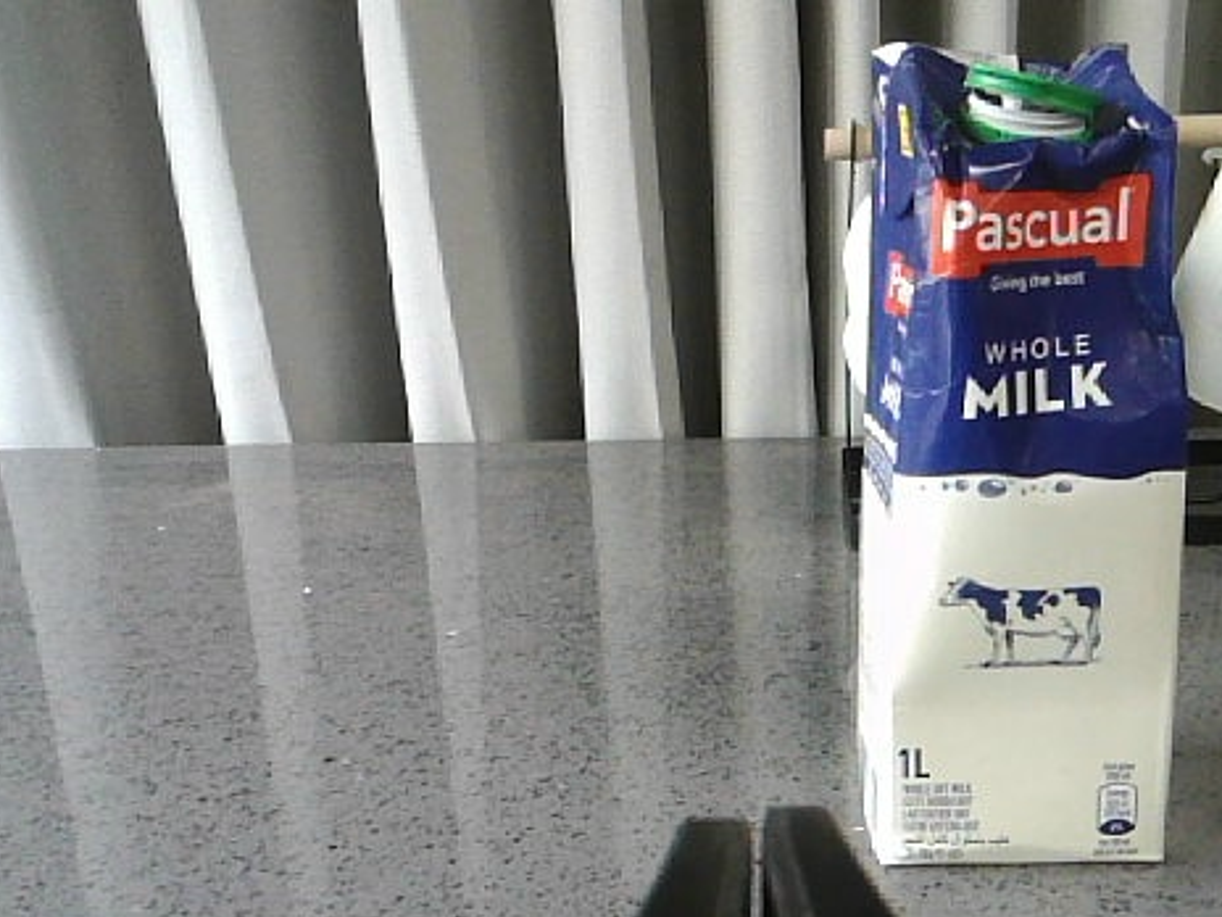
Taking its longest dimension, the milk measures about 7 in.
